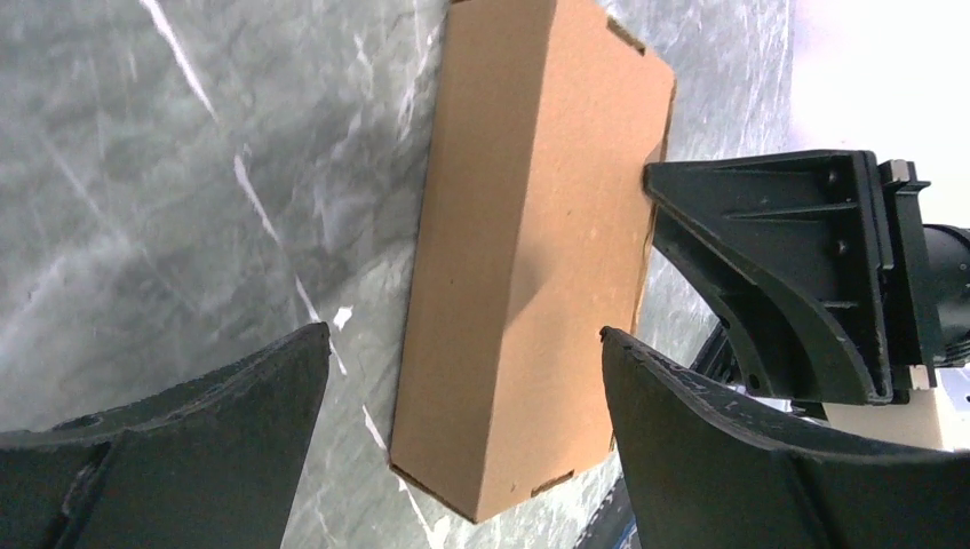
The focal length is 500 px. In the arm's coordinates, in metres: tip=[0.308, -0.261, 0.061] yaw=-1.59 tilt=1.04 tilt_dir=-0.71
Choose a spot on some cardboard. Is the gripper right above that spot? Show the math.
Cardboard: at (557, 88)
Going straight down, the gripper lands at: (369, 309)
Gap right in the image: about 0.038 m
Gap up in the image: about 0.077 m
Image right, in the arm's axes = (cos(yaw), sin(yaw)) = (cos(-1.59), sin(-1.59)) = (-0.019, -1.000)
Image up, in the arm's axes = (-sin(yaw), cos(yaw)) = (1.000, -0.019)
Move = gap right * image right + gap up * image up = 0.038 * (-0.019, -1.000) + 0.077 * (1.000, -0.019) = (0.076, -0.039) m
New position = tip + move = (0.308, -0.261) + (0.076, -0.039) = (0.384, -0.300) m
Length of the move = sqrt(0.076^2 + (-0.039)^2) = 0.085 m
Lined up (within 0.02 m)? 0.085 >= 0.02, so no
